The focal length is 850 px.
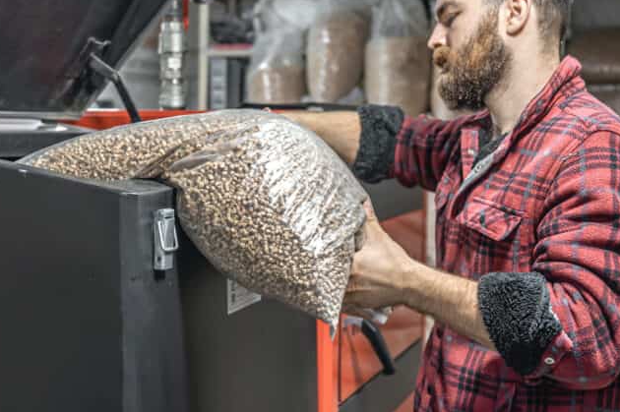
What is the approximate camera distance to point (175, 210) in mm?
909

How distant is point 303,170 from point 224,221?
0.35 feet

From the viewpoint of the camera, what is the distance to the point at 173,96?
2.05 m

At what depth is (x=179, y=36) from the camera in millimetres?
2028

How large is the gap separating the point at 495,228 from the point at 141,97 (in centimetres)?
327

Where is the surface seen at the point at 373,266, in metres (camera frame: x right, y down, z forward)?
(0.08, 0.07, 1.01)

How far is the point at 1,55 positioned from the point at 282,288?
687mm

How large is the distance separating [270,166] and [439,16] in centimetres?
61

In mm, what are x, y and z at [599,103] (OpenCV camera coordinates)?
(442, -156, 1285)

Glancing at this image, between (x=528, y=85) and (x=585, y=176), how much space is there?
264 millimetres

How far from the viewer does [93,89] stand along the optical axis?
1551mm

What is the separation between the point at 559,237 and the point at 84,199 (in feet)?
1.93

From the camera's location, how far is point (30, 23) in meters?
1.34

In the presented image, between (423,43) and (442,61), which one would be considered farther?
(423,43)

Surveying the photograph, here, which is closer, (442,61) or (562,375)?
(562,375)

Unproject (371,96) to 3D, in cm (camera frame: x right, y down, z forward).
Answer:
(24, -42, 328)

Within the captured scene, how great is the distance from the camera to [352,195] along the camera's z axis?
1.02 m

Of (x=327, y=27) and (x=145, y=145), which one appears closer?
(x=145, y=145)

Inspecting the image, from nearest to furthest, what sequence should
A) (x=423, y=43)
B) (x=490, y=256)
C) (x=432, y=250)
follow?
(x=490, y=256), (x=432, y=250), (x=423, y=43)

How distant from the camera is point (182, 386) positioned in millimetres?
911

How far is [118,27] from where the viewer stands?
1.52 metres

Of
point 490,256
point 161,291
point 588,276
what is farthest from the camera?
point 490,256

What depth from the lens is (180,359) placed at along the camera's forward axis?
908 mm
